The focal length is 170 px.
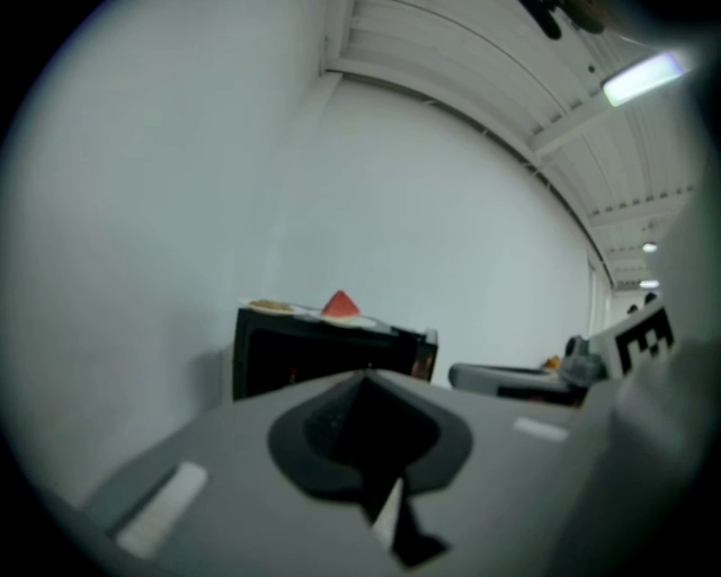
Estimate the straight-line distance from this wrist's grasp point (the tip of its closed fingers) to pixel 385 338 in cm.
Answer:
23.9

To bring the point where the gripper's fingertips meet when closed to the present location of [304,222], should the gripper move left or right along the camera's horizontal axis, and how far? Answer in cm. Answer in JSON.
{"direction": "left", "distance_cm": 26.7}

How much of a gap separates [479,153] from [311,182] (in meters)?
1.333

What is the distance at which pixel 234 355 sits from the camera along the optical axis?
0.274 m

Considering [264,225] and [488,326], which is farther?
[488,326]

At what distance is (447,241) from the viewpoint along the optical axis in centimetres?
84.8

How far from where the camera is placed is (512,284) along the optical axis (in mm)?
951

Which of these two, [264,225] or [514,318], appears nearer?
[264,225]

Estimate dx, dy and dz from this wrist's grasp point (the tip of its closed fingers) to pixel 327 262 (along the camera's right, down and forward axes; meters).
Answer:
(-0.162, -0.172, 0.609)

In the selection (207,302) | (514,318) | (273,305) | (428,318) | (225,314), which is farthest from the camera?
(514,318)

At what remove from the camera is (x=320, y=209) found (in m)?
0.724

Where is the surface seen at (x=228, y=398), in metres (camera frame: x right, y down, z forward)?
(-0.611, 0.495, 0.571)

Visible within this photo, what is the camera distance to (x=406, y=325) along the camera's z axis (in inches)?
30.62

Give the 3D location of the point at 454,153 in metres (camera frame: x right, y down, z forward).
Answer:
(0.644, -0.955, 0.919)

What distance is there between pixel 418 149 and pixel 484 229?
0.658 meters

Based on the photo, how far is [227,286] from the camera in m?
0.599

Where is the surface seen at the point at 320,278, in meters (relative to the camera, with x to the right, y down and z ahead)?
(-0.181, -0.045, 0.711)

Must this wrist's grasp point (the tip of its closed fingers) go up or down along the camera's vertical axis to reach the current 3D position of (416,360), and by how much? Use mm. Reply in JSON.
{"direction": "down", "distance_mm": 84}

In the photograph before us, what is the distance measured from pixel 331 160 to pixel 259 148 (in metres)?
0.355

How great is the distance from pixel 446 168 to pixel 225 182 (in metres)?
1.181

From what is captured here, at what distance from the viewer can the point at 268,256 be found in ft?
2.199

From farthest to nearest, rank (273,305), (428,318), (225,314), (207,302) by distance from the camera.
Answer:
(428,318) → (225,314) → (207,302) → (273,305)

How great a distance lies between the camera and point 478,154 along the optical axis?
3.201 feet

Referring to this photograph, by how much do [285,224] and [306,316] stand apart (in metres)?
0.544

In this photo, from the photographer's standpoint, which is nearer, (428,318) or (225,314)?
(225,314)

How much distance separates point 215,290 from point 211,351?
0.243 m

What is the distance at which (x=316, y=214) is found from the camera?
2.360 ft
